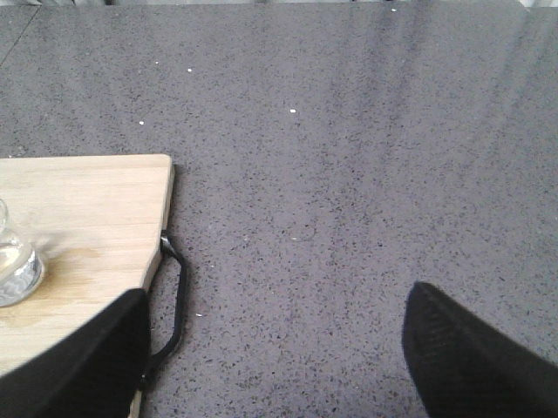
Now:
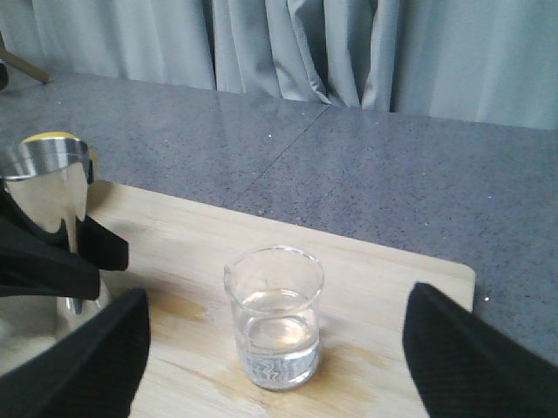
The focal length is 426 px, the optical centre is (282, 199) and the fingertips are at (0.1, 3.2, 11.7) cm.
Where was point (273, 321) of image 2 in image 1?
out of view
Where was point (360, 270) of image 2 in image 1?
[77, 184]
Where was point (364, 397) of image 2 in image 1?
[84, 282]
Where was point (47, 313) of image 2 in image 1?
out of view
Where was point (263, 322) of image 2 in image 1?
out of view
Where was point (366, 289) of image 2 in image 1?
[83, 199]
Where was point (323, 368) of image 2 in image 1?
[49, 274]
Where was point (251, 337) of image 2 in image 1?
out of view
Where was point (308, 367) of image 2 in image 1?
[34, 278]
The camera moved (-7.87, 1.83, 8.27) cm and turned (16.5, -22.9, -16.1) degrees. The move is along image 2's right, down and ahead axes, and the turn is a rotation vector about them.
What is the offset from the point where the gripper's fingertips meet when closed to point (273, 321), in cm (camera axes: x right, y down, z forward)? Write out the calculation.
Match in image 1: out of view, so can't triangulate
Depth by eye ≈ 20.3 cm
Right of the camera = (x - centre x) · depth / focal length = (273 - 282) · 20.3 / 426 = -0.4 cm
Down from the camera = (y - centre y) · depth / focal length = (321 - 199) · 20.3 / 426 = 5.8 cm
From the fingertips = (right, down, depth) - fingertips = (-0.4, 5.8, 20.3) - (0.1, 3.2, 11.7) = (-0.5, 2.6, 8.6) cm
Would closing now pinch that exact spot? no
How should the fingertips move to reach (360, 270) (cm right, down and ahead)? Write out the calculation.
Match in image 1: (77, 184)
Lens distortion: small
Corrected for the turn = (77, 184) rotated by (-16.5, 22.9, 16.1) degrees = (253, 275)
Shift in x = 253 - 360 = -107 px
Pixels from centre = 253 - 282 = -29 px
Depth = (focal length · move right - pixels from centre · move ahead) / shift = (426 · (-7.87) - (-29) · 8.27) / (-107) = (-3352.62 - (-239.83)) / (-107) = -3112.79 / (-107) = 29.1 cm
Right of the camera = (x - centre x) · depth / focal length = (360 - 282) · 29.1 / 426 = 5.3 cm
Down from the camera = (y - centre y) · depth / focal length = (270 - 199) · 29.1 / 426 = 4.8 cm
From the fingertips = (right, down, depth) - fingertips = (5.3, 4.8, 29.1) - (0.1, 3.2, 11.7) = (5.2, 1.6, 17.4) cm
Would closing now pinch that exact spot? no
